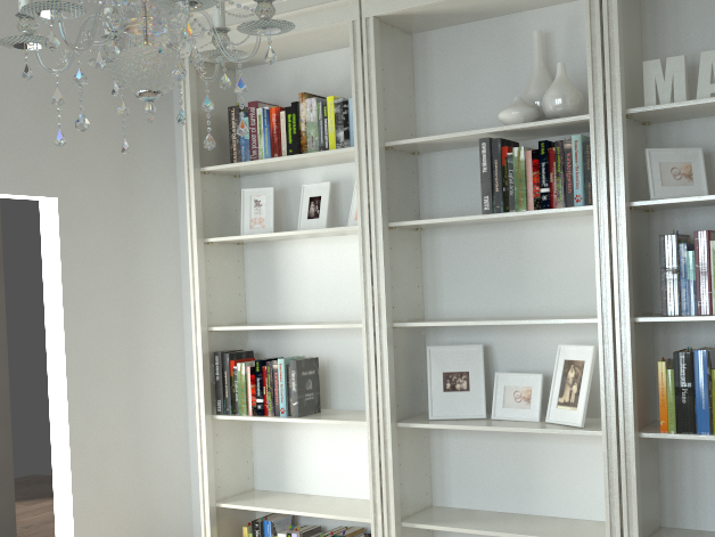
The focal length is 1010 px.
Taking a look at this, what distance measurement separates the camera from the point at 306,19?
427cm

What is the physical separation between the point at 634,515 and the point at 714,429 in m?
0.41

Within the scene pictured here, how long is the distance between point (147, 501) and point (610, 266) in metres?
2.52

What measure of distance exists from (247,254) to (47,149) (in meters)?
1.08

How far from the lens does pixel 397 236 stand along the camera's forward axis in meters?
4.25

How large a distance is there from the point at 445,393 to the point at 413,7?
1.55 meters

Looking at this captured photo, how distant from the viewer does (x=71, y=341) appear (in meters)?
4.46

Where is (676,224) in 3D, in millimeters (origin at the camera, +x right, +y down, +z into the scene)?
(1195, -164, 3879)

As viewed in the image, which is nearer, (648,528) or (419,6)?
(648,528)

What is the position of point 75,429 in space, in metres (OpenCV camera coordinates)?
(-1.27, 0.72, 4.45)

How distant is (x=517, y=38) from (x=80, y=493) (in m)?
2.73

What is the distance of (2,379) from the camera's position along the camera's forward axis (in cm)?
608

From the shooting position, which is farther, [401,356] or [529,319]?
[401,356]

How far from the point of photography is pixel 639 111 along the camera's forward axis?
362 centimetres

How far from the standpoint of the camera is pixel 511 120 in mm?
3884

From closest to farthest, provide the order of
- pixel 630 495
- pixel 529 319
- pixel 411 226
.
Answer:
pixel 630 495, pixel 529 319, pixel 411 226

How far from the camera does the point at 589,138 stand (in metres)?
3.81

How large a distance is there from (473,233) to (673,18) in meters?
1.12

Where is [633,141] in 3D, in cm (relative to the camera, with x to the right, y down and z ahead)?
(101, -46, 379)

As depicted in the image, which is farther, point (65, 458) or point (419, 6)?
point (65, 458)

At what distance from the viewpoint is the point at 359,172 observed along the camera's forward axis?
415 cm

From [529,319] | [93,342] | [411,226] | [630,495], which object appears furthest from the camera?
[93,342]

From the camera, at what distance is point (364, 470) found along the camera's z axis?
4.58 m
